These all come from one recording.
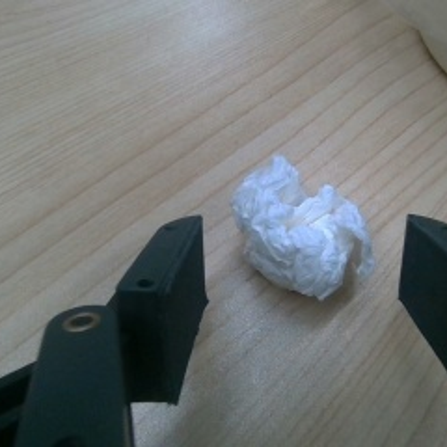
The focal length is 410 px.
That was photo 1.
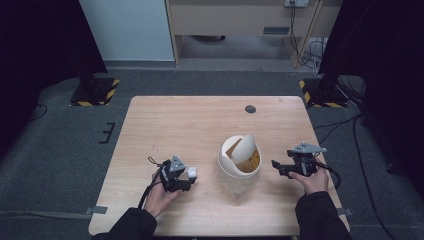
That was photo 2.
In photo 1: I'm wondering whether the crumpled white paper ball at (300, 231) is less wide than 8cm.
Yes.
